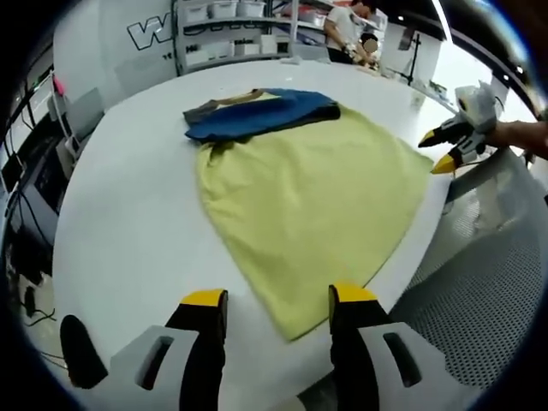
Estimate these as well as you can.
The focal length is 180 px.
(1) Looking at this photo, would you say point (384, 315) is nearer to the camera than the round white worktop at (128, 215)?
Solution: Yes
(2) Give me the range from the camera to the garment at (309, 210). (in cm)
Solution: 17.5
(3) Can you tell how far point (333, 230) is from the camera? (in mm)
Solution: 162
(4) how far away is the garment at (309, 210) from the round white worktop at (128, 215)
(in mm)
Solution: 210
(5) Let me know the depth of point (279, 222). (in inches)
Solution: 6.5
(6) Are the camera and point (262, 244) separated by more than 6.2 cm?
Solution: Yes
